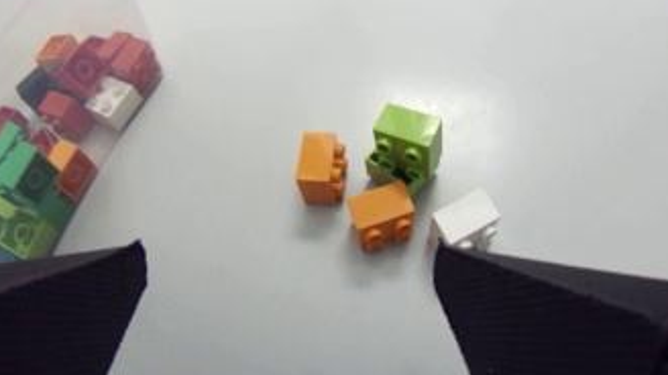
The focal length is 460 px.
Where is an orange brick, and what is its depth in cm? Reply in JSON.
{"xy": [318, 166], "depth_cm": 25.2}
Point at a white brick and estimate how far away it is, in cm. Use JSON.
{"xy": [467, 221], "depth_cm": 21.8}
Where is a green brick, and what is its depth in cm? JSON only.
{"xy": [408, 143], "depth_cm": 22.4}
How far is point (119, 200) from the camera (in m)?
0.305
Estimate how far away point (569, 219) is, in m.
0.233
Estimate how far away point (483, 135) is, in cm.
27.6
